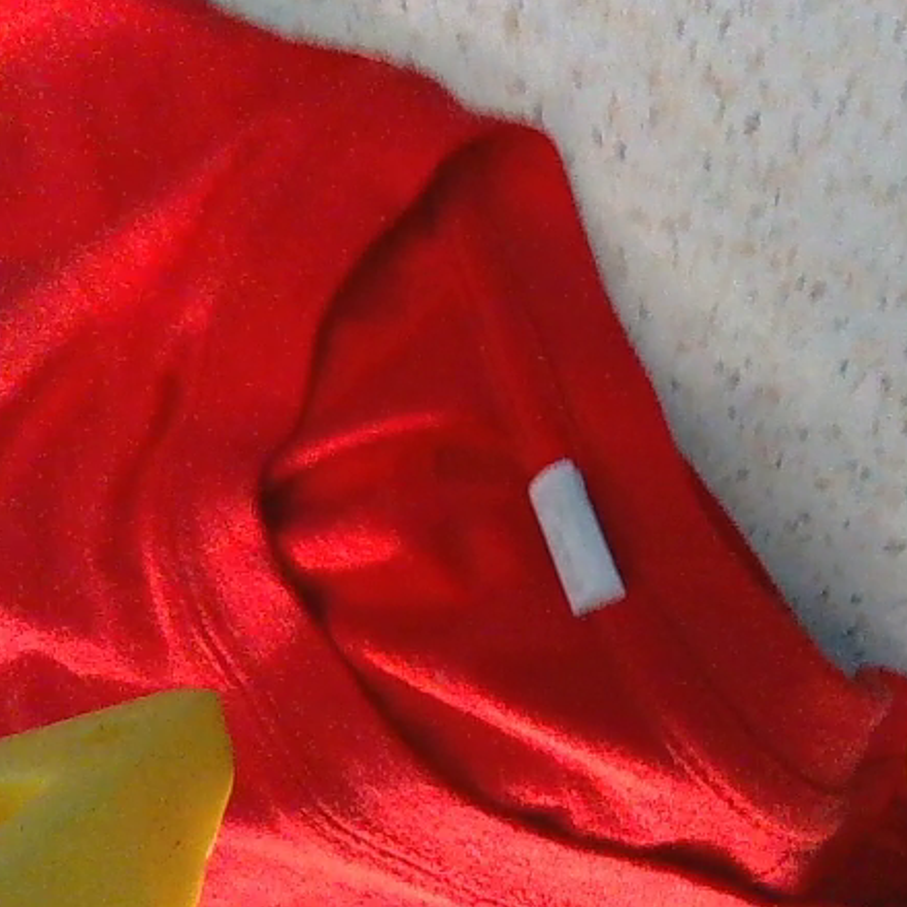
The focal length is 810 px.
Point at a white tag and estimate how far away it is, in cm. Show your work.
Position in the image: (576, 539)
Edges: (548, 469), (600, 606)
Apparent span = sqrt((600 - 548)^2 + (606 - 469)^2) = 147 px
Physical span ≈ 2.7 cm
Depth = focal length * physical span / apparent span = 810 * 2.7 / 147 = 14.9 cm
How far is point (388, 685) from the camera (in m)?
0.154
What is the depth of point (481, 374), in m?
0.164
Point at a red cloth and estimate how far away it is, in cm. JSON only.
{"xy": [254, 318], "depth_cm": 16.5}
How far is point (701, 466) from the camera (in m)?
0.168
